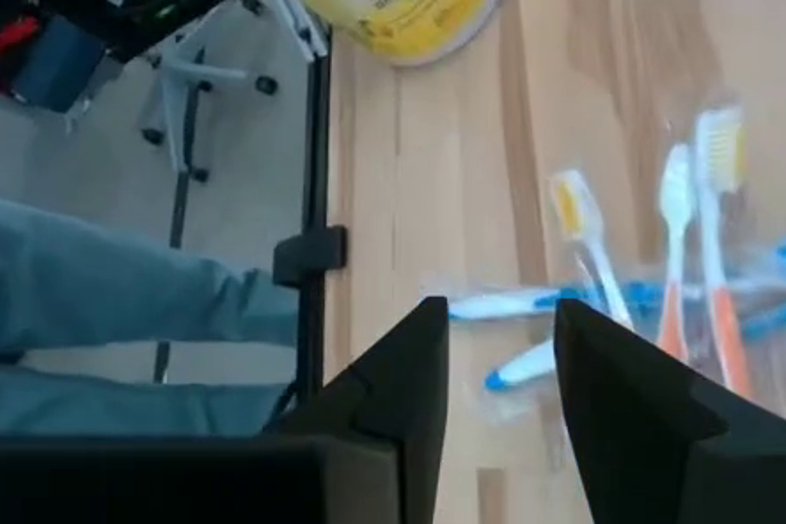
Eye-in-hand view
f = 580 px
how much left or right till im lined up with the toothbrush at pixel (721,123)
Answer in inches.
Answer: right by 3.4
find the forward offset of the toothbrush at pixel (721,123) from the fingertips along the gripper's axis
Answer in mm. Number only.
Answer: 109
